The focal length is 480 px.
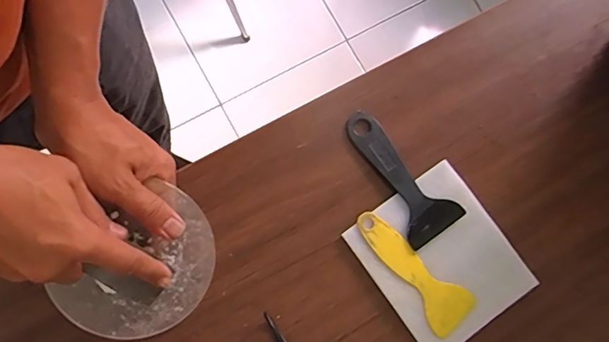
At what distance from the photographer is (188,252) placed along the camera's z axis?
41.0 cm

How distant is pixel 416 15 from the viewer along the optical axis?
1.368 metres

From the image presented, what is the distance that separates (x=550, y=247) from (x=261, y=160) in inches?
10.73

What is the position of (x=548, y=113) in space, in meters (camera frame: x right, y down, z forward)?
(0.234, -0.055, 0.458)

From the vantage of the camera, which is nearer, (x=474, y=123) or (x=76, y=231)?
(x=76, y=231)

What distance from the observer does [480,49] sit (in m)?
0.465

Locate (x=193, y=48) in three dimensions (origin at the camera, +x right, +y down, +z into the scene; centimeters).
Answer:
(-31.6, -35.0, 136.4)

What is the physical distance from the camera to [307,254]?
1.401 feet

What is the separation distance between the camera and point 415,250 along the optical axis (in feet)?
1.400

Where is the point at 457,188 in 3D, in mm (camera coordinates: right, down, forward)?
(139, 16, 435)

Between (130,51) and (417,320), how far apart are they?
43.0 cm

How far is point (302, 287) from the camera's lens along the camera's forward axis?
42.1cm

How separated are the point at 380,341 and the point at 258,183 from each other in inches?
6.94

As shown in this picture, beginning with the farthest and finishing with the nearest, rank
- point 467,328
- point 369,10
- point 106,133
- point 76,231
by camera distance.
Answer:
point 369,10
point 467,328
point 106,133
point 76,231

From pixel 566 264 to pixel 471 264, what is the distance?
85 mm

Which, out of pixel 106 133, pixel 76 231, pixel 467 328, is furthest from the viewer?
pixel 467 328

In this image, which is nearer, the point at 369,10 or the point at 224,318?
the point at 224,318

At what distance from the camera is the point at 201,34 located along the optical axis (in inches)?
53.22

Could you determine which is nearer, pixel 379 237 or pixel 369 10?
pixel 379 237

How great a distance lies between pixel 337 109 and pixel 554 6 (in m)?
0.250

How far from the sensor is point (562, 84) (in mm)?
463

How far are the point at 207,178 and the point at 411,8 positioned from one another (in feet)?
3.658

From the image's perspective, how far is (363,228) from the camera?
42.9cm
